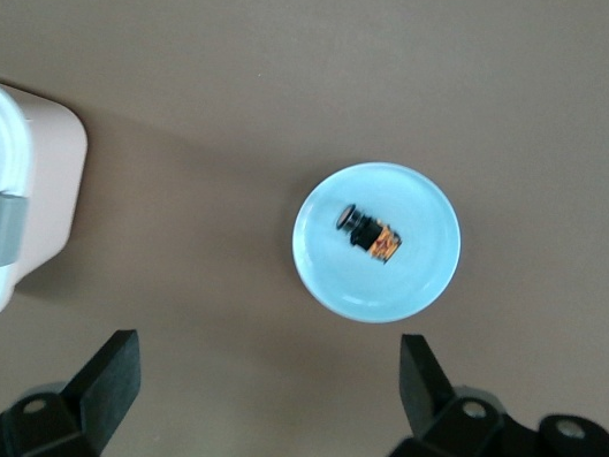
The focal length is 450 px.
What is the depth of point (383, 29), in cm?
47.4
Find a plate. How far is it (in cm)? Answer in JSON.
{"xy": [365, 289], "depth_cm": 51.6}
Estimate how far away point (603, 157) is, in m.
0.474
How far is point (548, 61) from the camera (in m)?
0.463
